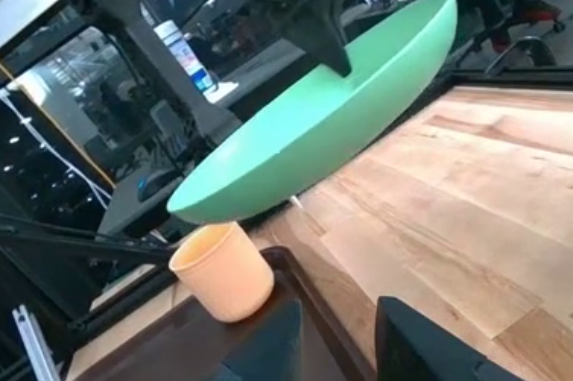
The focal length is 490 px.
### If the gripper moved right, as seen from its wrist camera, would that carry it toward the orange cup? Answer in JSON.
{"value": "no"}

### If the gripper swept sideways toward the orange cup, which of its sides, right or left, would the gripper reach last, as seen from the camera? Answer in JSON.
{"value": "left"}

